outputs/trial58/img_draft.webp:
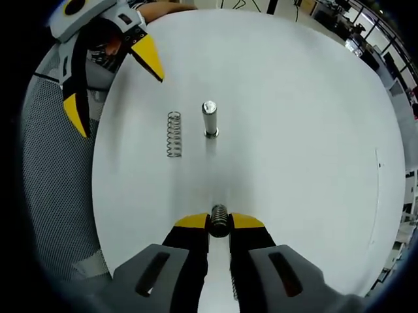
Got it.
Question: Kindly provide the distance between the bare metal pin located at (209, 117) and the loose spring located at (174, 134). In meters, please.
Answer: 0.059

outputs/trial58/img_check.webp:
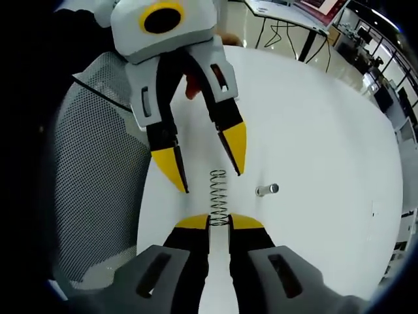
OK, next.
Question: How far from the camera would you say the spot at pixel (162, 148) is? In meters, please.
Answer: 0.108

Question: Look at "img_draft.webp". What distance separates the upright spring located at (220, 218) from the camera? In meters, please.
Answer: 0.112

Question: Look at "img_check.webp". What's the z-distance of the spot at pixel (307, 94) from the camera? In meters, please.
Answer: 0.271

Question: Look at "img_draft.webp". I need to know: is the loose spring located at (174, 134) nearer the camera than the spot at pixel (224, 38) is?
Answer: yes

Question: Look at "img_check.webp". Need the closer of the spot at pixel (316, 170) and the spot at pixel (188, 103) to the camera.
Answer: spot at pixel (316, 170)

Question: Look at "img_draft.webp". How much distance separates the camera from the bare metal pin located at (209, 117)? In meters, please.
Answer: 0.110

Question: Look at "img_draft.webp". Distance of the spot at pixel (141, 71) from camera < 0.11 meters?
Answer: no

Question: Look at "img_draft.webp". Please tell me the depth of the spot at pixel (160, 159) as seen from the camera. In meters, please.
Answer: 0.149

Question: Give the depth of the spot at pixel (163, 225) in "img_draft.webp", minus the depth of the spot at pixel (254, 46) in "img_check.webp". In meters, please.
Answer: -0.536

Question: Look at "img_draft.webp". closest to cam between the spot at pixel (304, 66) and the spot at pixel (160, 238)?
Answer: spot at pixel (160, 238)

